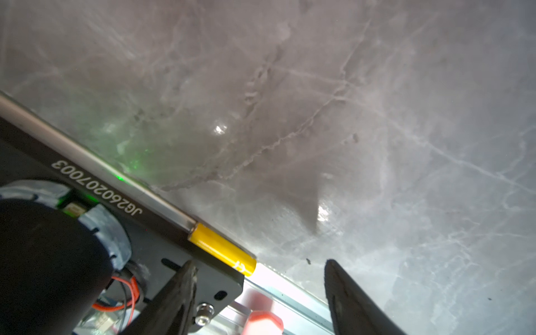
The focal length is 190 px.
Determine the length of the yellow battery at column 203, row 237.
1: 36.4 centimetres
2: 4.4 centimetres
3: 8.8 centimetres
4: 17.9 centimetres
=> 2
